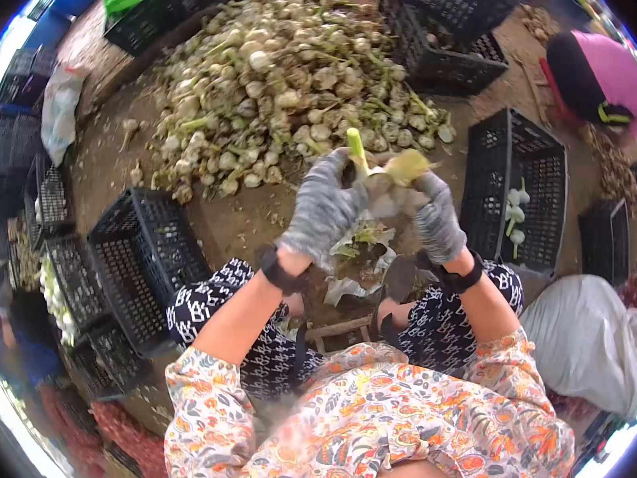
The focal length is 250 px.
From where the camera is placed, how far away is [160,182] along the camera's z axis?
0.726 meters

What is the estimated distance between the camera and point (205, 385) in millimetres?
222

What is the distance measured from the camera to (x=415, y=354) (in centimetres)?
43.3

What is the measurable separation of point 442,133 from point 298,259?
686mm

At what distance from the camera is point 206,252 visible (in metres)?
0.755

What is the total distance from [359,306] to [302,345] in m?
0.309

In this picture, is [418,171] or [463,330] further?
[463,330]

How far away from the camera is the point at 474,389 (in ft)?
0.658

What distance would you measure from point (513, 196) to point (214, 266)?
105.5cm

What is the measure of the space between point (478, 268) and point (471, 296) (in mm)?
46

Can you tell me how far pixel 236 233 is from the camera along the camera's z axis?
0.745 metres

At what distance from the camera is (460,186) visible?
2.321 ft

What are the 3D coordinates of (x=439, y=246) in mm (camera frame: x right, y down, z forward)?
(129, 8, 238)

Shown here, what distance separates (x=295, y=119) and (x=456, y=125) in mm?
549

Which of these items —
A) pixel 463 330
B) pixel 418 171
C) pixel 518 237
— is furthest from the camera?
pixel 518 237

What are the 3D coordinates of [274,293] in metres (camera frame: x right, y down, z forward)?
(-0.049, 0.061, 0.266)

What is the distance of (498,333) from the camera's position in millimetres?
257

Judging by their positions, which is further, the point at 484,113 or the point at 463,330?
the point at 484,113

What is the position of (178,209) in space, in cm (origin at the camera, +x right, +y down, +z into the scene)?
(-46.2, -10.0, 71.3)

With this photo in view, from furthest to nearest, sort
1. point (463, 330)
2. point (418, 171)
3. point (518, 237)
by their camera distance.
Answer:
point (518, 237), point (463, 330), point (418, 171)

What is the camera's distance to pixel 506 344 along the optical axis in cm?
24.8

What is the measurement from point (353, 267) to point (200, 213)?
0.528 meters
